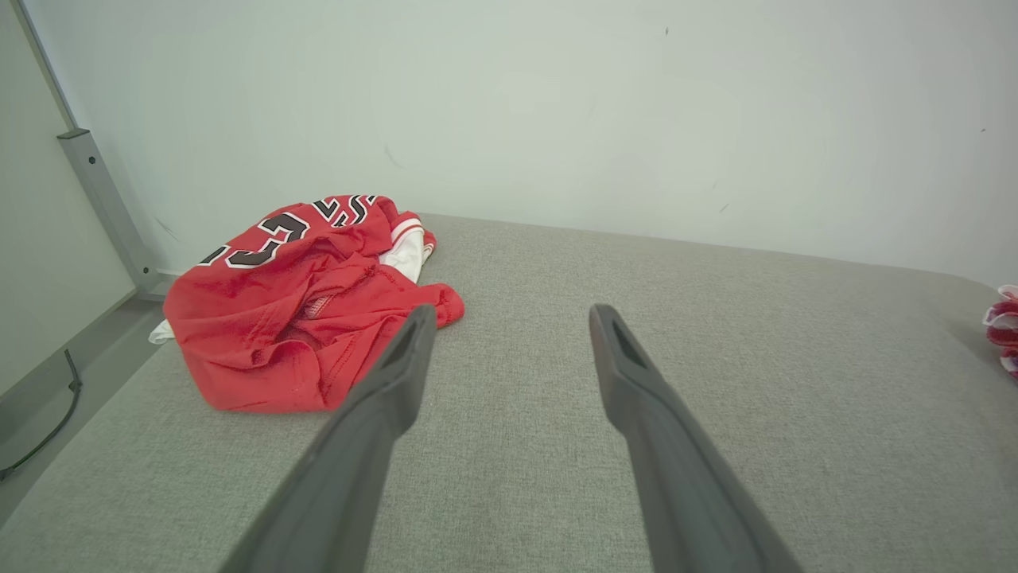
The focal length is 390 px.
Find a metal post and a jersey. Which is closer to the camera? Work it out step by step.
Metal post: pixel (103, 206), depth ≈ 65.0 cm
Jersey: pixel (303, 317), depth ≈ 30.6 cm
Compare the depths: 30.6 < 65.0
Answer: jersey
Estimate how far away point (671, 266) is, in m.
0.439
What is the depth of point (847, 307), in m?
0.409
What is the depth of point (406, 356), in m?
0.091
